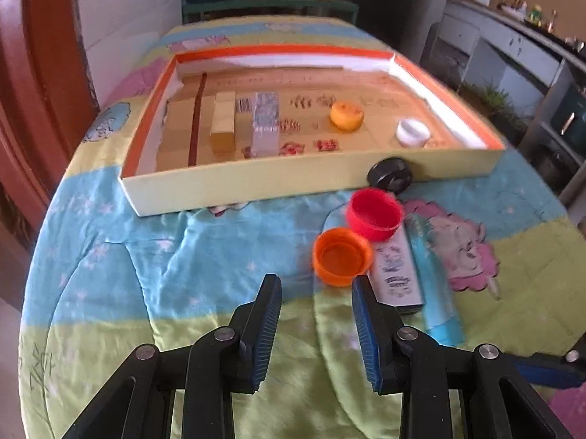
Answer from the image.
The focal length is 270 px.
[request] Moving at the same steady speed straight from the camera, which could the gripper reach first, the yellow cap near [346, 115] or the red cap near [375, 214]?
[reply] the red cap
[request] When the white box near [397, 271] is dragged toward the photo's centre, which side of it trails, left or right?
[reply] right
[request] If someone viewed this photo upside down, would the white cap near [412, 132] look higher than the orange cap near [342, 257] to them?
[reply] no
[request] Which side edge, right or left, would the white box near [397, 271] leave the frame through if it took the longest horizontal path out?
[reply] left
